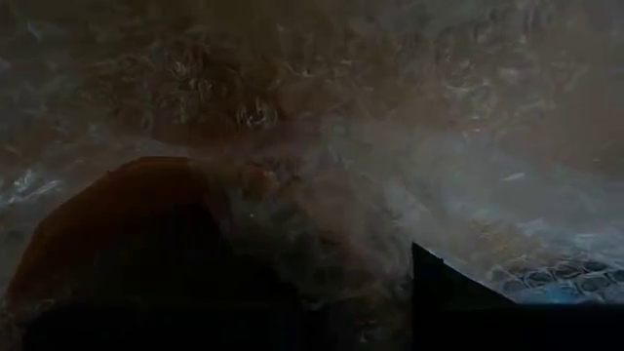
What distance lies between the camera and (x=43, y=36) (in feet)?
0.231

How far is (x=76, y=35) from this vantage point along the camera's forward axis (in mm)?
71

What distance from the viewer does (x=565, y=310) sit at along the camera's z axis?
3.4 cm

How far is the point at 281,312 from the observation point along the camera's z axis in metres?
0.034

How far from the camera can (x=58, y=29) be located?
69 mm

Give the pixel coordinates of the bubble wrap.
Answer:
(322,167)
